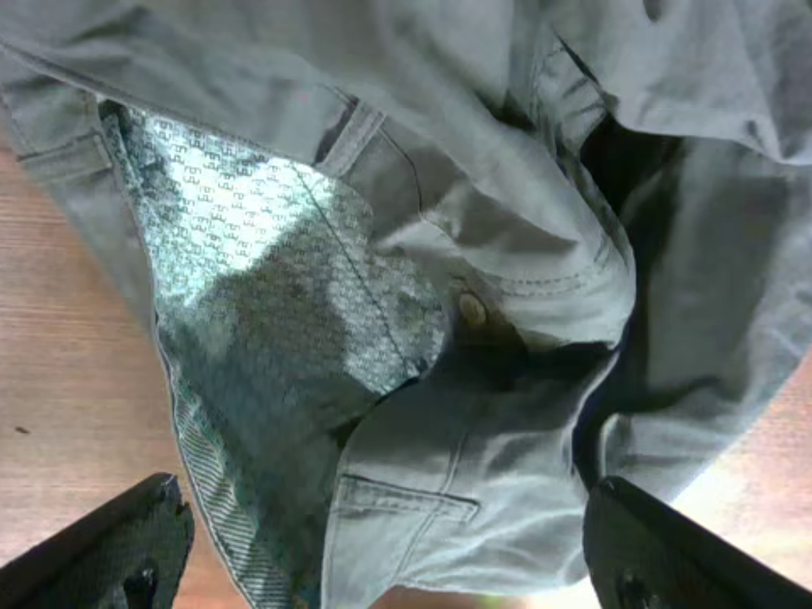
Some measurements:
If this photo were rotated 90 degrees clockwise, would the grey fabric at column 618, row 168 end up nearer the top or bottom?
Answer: Bottom
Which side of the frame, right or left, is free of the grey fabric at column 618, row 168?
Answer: Left
